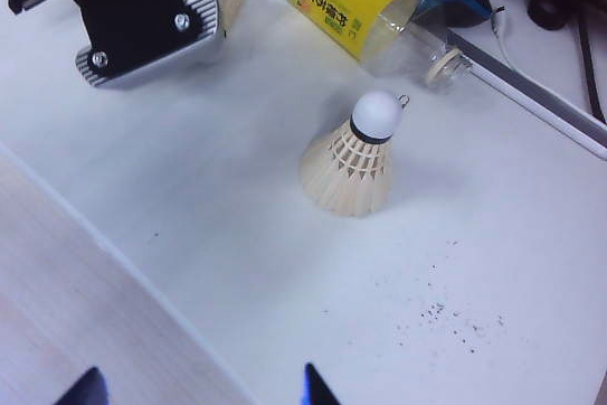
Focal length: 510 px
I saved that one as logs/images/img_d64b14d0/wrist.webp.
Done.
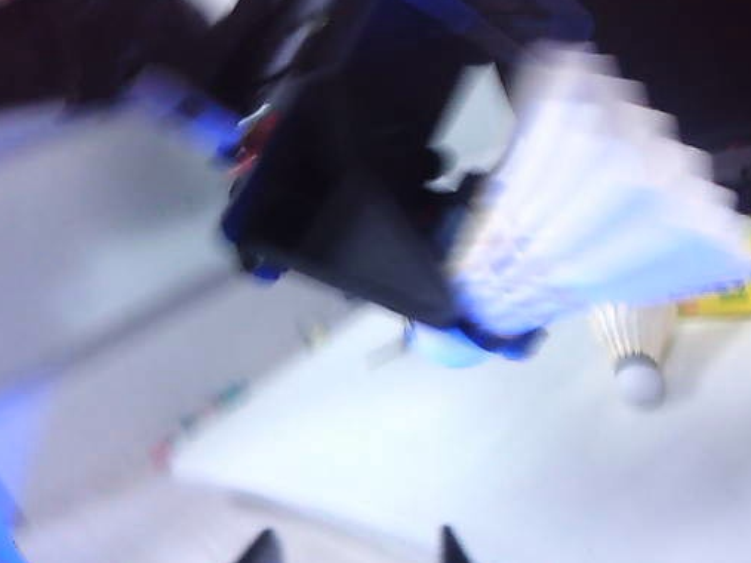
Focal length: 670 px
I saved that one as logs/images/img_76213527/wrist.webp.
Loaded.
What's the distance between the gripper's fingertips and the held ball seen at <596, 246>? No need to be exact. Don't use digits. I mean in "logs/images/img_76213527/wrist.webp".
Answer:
eight centimetres
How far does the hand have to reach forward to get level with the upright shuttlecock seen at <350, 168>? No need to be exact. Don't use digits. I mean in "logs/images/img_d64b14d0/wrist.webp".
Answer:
twenty centimetres
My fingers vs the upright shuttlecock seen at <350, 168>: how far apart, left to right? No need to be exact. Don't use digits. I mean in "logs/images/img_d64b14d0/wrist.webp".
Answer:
right six centimetres
